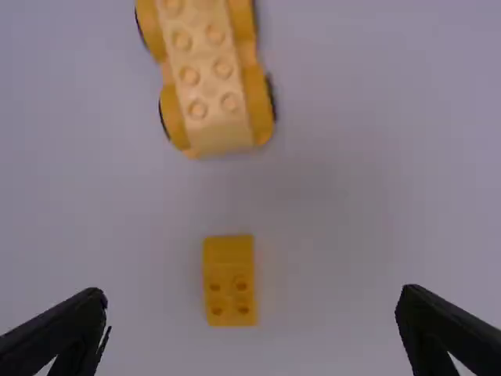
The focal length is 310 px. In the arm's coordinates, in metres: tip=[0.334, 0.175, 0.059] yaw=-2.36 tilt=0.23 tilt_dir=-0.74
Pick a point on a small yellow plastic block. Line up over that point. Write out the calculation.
Small yellow plastic block: at (228, 270)
Where the gripper would land: (255, 213)
Error right in the image ≈ -0.015 m
Error up in the image ≈ -0.025 m
Image right, in the arm's axes = (cos(yaw), sin(yaw)) = (cos(-2.36), sin(-2.36)) = (-0.710, -0.704)
Image up, in the arm's axes = (-sin(yaw), cos(yaw)) = (0.704, -0.710)
Move = error right × image right + error up × image up = -0.015 × (-0.710, -0.704) + (-0.025) × (0.704, -0.710) = (-0.007, 0.028) m
Target = tip + move = (0.334, 0.175) + (-0.007, 0.028) = (0.327, 0.203) m
Distance to move = √((-0.007)² + 0.028²) = 0.029 m
Lined up to begin with (within 0.02 m)? 0.029 ≥ 0.02, so no
